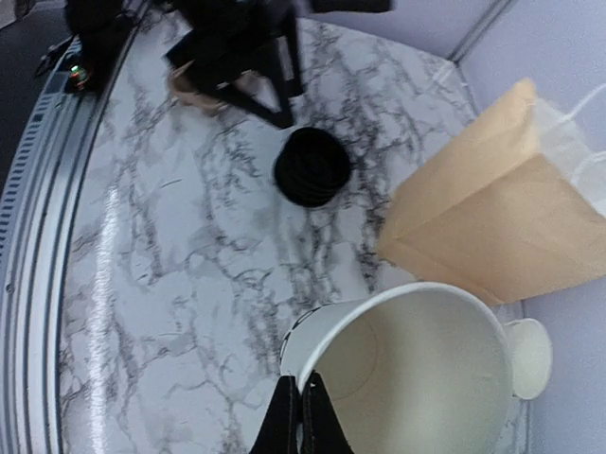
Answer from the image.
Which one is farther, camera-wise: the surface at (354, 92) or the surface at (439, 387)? the surface at (354, 92)
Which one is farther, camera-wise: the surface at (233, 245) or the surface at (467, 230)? the surface at (233, 245)
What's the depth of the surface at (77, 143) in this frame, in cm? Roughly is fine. approximately 38 centimetres
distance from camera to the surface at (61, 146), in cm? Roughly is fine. approximately 37 centimetres
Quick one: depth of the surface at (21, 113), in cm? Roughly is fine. approximately 36 centimetres
